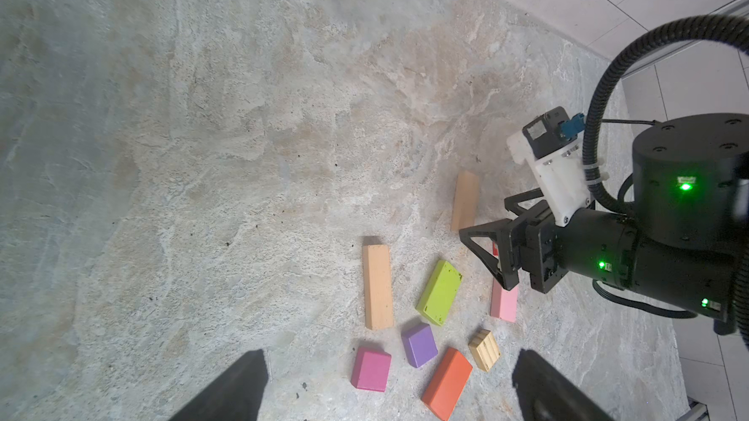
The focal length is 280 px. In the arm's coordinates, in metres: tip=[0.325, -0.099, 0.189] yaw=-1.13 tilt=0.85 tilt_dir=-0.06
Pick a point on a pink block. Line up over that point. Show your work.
Pink block: pixel (504, 305)
Where the gripper would land: (288, 315)
Offset right in the image ≈ 0.255 m
Offset up in the image ≈ -0.003 m
Image right, in the arm's axes = (cos(yaw), sin(yaw)) = (cos(-1.13), sin(-1.13)) = (0.427, -0.904)
Image up, in the arm's axes = (-sin(yaw), cos(yaw)) = (0.904, 0.427)
Move = offset right × image right + offset up × image up = 0.255 × (0.427, -0.904) + (-0.003) × (0.904, 0.427) = (0.106, -0.232) m
Target = tip + move = (0.325, -0.099) + (0.106, -0.232) = (0.431, -0.331) m
Distance to move = √(0.106² + (-0.232)²) = 0.255 m
Lined up before the move (within 0.02 m)? 0.255 ≥ 0.02, so no
